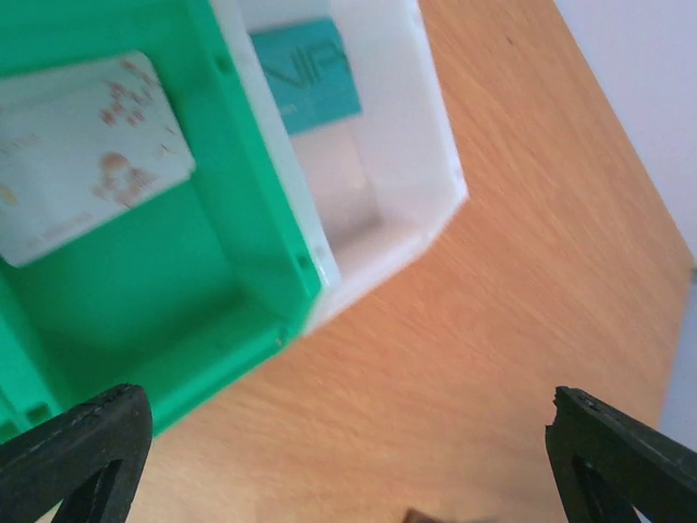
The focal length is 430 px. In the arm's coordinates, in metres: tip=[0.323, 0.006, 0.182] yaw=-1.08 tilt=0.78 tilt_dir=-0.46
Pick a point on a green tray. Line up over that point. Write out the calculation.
Green tray: pixel (192, 288)
Where the gripper would land: (150, 311)
Gap right in the picture ≈ 0.023 m
Gap up in the picture ≈ 0.011 m
Picture right, in the arm's axes = (cos(yaw), sin(yaw)) = (cos(-1.08), sin(-1.08)) = (0.471, -0.882)
Picture up, in the arm's axes = (-sin(yaw), cos(yaw)) = (0.882, 0.471)
Move = gap right · picture right + gap up · picture up = 0.023 · (0.471, -0.882) + 0.011 · (0.882, 0.471) = (0.021, -0.015) m
Goal = tip + move = (0.323, 0.006) + (0.021, -0.015) = (0.344, -0.009) m
Distance to move = √(0.021² + (-0.015)²) = 0.026 m
Lined up already (within 0.02 m)? 0.026 ≥ 0.02, so no
